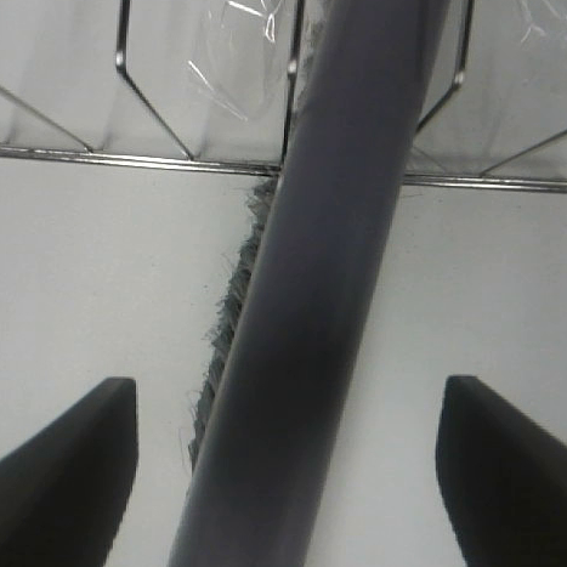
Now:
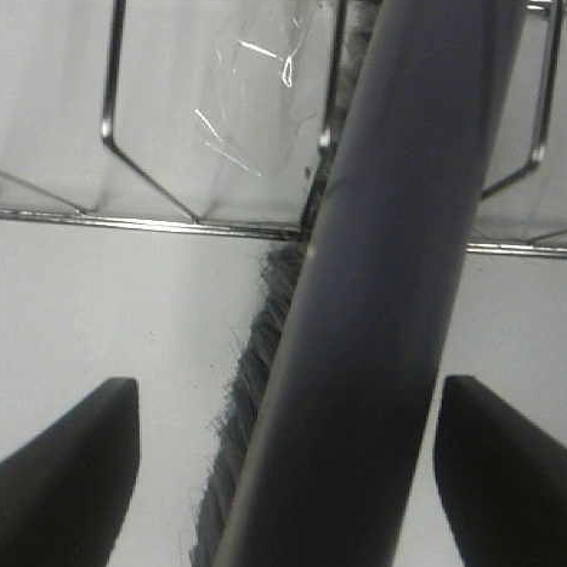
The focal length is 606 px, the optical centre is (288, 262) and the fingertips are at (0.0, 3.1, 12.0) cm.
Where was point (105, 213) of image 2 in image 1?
[109, 151]
